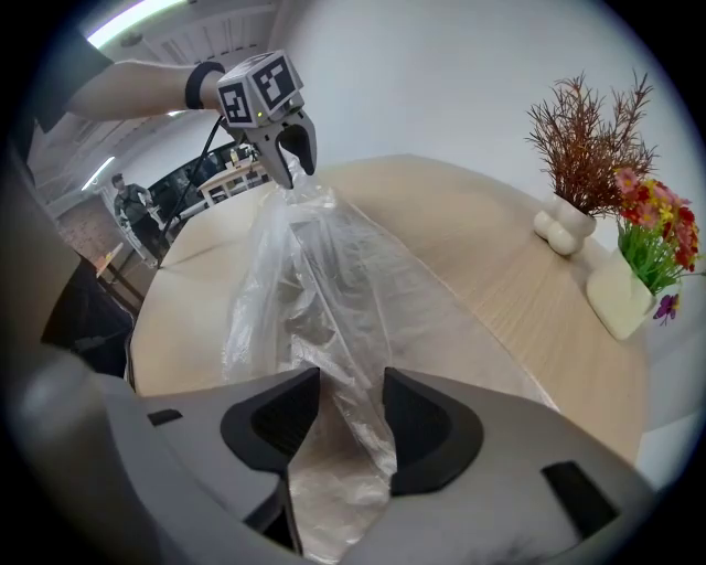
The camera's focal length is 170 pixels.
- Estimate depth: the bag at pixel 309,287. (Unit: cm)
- Around 16.4 cm.
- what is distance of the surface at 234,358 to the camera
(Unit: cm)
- 12.0 cm.
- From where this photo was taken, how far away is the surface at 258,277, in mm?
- Its depth is about 183 mm.
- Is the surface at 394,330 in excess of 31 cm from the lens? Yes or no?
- No
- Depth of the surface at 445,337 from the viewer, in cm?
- Close to 11.8 cm.
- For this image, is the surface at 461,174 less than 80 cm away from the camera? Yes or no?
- Yes
